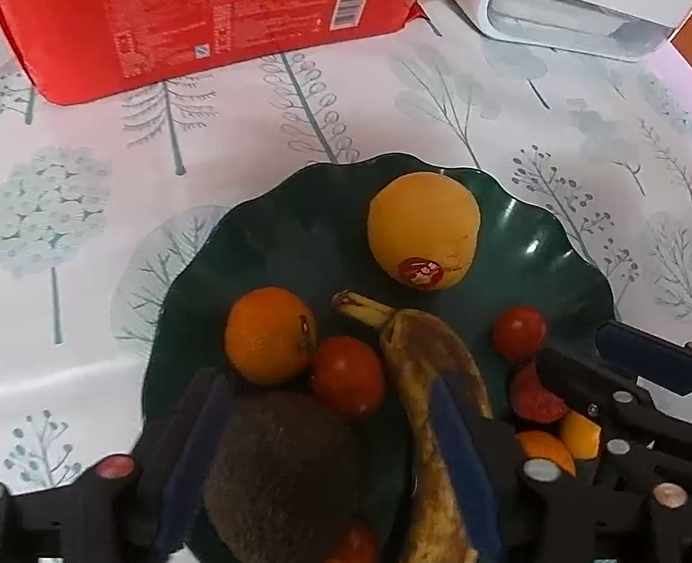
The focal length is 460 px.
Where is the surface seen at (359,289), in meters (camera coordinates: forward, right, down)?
(0.222, 0.007, 0.004)

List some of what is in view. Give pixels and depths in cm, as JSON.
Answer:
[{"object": "fuzzy brown kiwi-like fruit", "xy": [285, 486], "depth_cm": 13.9}]

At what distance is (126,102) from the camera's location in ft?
0.831

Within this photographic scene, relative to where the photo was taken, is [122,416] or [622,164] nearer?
[122,416]

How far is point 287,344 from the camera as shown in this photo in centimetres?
17.5

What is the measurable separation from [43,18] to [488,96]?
29.2 centimetres

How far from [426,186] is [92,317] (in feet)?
0.565

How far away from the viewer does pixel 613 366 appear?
181mm

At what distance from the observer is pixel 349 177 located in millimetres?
225

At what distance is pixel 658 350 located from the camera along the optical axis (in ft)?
0.513

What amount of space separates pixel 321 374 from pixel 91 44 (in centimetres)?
21.6

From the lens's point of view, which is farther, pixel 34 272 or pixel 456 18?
pixel 456 18

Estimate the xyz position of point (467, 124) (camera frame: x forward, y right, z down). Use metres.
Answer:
(0.287, 0.082, -0.105)

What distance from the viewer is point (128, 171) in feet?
0.772

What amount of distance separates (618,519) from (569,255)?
19.0 centimetres

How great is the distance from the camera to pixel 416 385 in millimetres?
181

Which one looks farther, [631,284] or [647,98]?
[647,98]

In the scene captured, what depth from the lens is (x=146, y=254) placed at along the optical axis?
8.62 inches
